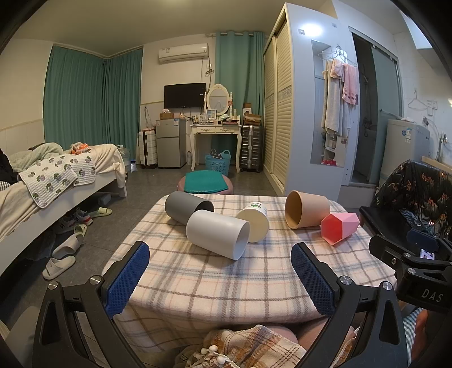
A point further along the ray from the large tan cup seen at column 305, row 210 past the white cup seen at column 222, row 234 lies on which side of the white cup seen at column 222, row 234, right or left? Answer: left
To set a cup down as far from the large tan cup seen at column 305, row 210 as possible, which side of the image should it go on, right or left? Answer: left
